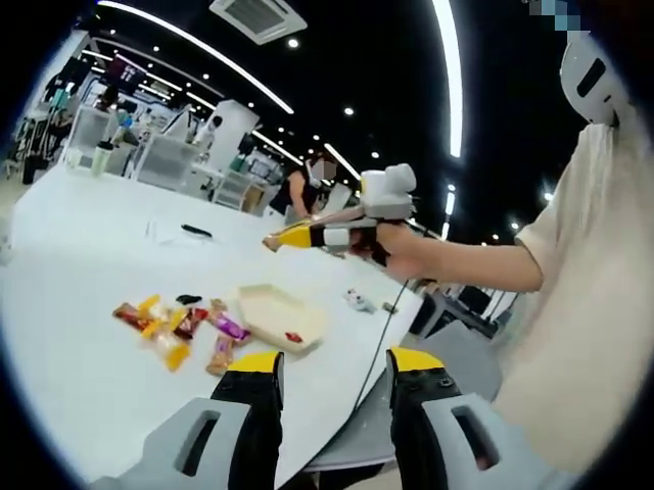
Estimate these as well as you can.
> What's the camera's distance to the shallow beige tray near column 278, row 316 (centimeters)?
47 cm
